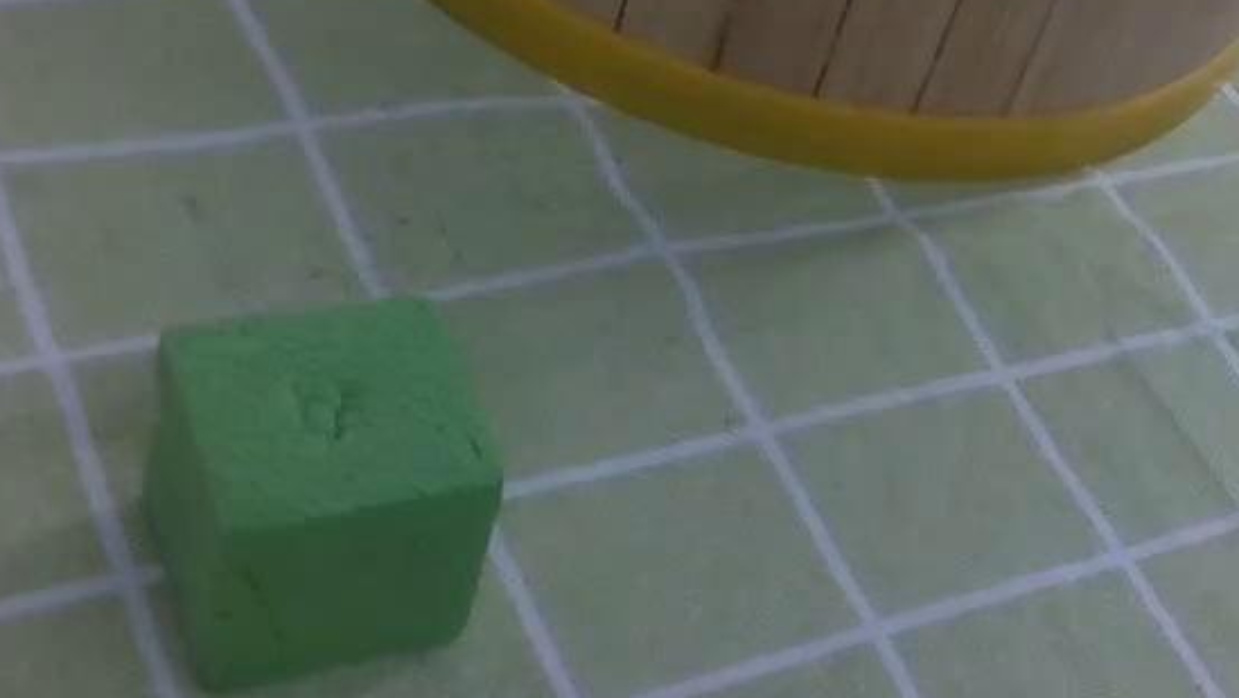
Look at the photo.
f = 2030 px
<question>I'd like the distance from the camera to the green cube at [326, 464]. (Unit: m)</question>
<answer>The green cube at [326, 464] sits about 0.25 metres away.</answer>
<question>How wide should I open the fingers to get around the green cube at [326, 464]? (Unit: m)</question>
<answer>Probably around 0.05 metres.</answer>
